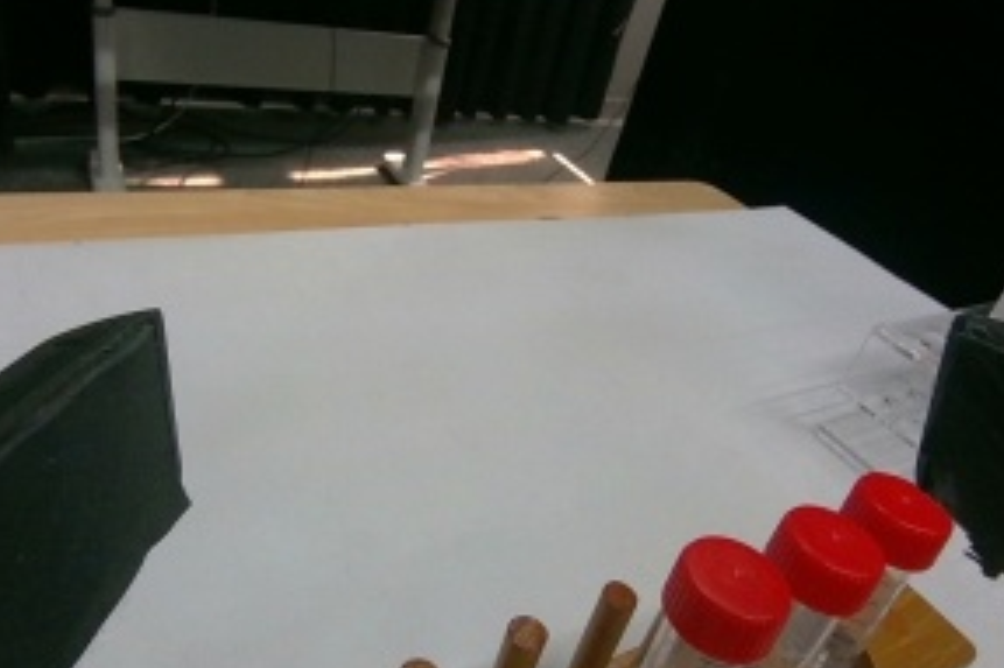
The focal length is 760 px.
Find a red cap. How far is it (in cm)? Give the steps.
Location: (725, 596)
Opposite edges: (700, 651), (750, 551)
Size in pixels = √((750 − 700)² + (651 − 551)²) = 112 px
Physical size ≈ 2.1 cm
Depth = focal length × physical size / size in pixels = 760 × 2.1 / 112 = 14.2 cm
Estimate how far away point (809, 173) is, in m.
1.362
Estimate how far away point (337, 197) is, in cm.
56.5
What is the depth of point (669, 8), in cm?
153.2
